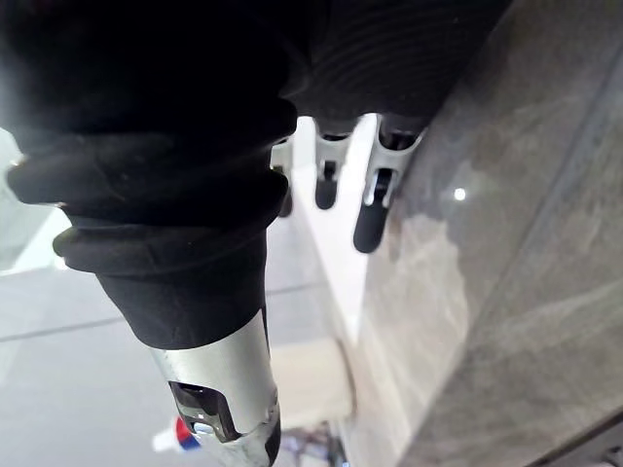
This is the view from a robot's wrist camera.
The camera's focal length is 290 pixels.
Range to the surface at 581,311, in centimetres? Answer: 10.1cm
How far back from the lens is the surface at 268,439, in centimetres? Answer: 9.2cm
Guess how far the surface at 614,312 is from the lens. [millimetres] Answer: 101mm
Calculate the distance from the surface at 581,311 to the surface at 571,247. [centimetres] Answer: 3.1cm
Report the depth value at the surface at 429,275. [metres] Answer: 0.139m
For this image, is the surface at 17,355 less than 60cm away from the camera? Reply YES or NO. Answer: NO
